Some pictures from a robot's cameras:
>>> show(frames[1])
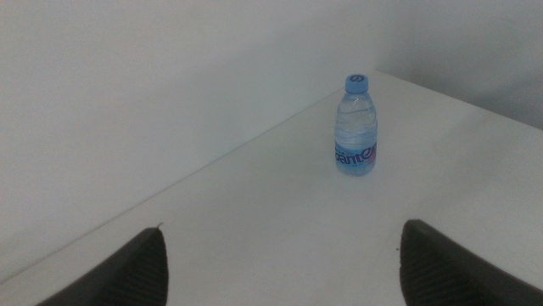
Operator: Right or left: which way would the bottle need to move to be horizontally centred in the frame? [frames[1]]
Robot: left
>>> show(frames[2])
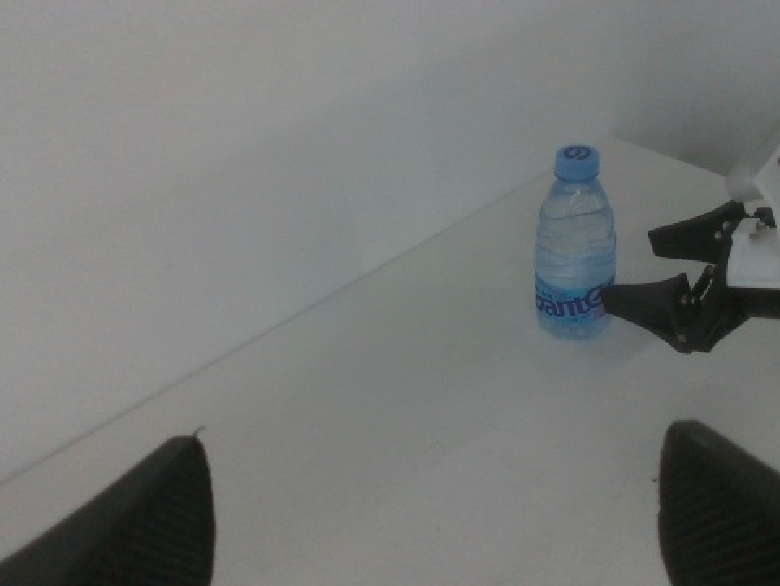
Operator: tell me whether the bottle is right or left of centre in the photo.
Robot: right
